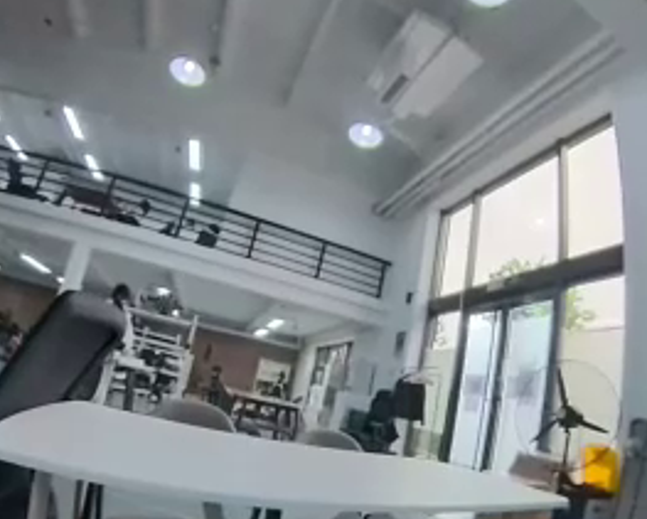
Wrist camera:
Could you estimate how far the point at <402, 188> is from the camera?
Approximately 6.16 m.
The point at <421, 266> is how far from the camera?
It's about 5.73 m away.
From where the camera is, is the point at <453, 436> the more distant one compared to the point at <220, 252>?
no
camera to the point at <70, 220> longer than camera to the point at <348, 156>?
no
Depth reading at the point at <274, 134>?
Roughly 6.41 m.
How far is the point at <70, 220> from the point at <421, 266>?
Around 5.46 m, point to point.
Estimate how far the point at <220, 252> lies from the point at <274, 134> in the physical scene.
Looks like 2.29 m.
